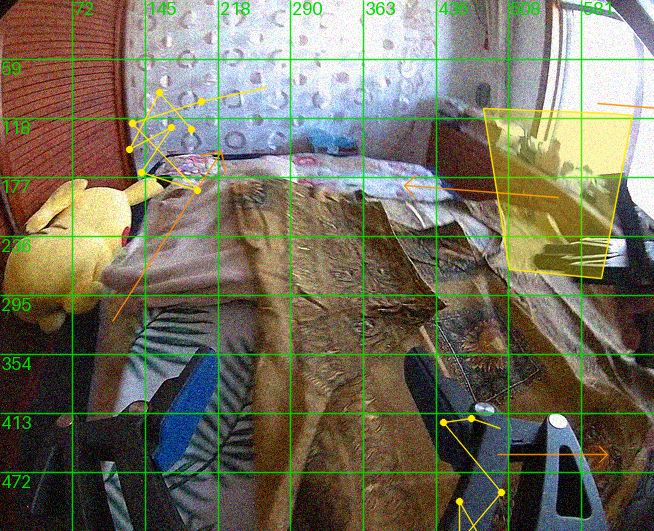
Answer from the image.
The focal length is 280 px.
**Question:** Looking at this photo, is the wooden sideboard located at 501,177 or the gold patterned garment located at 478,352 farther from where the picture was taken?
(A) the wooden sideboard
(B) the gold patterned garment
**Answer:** A

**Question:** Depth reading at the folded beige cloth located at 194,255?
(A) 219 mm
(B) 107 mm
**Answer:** A

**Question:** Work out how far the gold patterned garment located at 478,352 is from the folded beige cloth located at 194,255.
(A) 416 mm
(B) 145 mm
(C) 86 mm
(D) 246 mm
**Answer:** D

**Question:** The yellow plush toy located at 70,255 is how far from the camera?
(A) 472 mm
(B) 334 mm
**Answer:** B

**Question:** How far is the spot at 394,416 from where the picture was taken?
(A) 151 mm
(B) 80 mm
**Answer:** A

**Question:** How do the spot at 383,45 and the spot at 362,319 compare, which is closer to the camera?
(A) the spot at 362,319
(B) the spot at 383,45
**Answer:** A

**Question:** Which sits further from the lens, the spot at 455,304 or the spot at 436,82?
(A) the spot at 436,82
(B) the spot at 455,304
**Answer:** A

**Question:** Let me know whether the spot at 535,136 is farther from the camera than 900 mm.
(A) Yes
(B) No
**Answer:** A

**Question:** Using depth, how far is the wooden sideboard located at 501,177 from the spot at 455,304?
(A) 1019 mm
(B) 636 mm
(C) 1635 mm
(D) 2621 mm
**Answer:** C

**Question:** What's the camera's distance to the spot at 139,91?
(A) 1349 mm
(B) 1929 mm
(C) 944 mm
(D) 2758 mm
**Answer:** A

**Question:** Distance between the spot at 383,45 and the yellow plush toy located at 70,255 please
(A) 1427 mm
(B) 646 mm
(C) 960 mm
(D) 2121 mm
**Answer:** D

